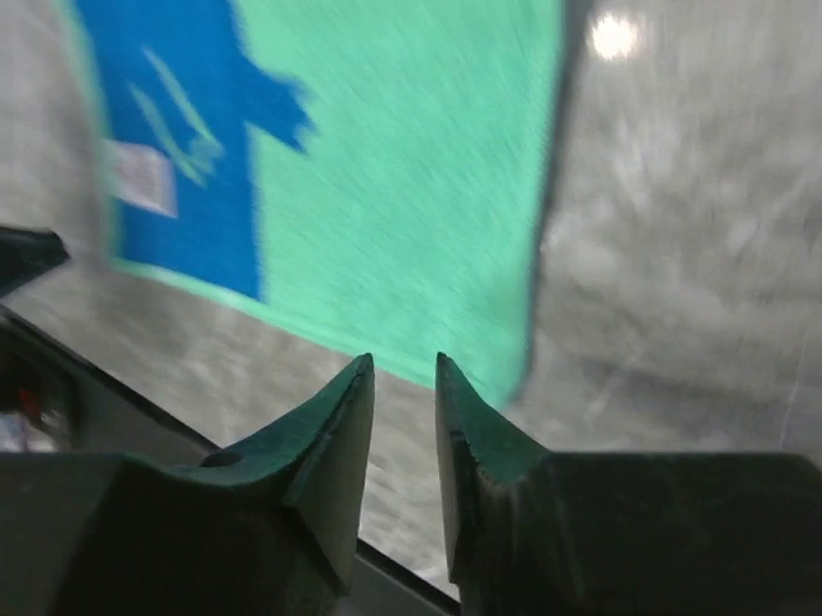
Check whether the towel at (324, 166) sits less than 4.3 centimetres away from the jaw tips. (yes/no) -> no
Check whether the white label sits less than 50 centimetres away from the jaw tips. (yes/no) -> yes
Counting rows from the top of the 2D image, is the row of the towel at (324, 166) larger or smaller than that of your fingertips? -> smaller
